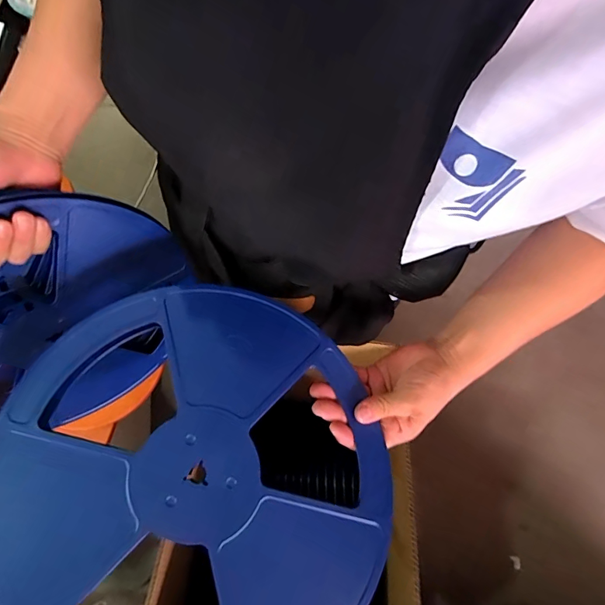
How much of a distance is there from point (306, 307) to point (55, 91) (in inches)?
11.56

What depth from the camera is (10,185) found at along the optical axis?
0.34m

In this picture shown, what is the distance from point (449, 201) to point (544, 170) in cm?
4.7

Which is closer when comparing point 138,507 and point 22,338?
point 138,507

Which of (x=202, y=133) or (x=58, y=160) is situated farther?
(x=58, y=160)

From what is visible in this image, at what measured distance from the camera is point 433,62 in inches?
7.54

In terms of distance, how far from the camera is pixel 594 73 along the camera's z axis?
17.9cm

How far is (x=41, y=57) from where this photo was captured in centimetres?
34.6

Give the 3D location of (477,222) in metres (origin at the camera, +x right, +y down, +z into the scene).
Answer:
(0.104, -0.047, 0.253)

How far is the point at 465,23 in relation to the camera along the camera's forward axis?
17.7 centimetres

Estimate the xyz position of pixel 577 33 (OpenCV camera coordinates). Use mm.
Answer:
(111, -107, 176)

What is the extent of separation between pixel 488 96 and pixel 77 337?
0.34 metres

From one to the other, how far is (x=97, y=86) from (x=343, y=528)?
0.44 metres

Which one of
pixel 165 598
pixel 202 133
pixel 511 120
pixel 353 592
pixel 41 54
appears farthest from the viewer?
pixel 165 598

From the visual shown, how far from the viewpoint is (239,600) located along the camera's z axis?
0.30 metres

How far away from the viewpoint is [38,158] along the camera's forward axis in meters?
0.35

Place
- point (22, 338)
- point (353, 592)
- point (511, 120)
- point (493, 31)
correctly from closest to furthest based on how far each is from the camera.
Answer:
point (493, 31) → point (511, 120) → point (353, 592) → point (22, 338)

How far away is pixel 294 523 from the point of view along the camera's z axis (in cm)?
32.1

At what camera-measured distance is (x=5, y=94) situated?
0.34 meters

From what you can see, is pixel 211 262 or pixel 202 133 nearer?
pixel 202 133

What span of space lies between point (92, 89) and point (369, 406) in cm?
37.7

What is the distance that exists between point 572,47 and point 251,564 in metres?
0.36

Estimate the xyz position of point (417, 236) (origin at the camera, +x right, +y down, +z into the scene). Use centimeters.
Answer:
(7.3, -4.1, 26.8)
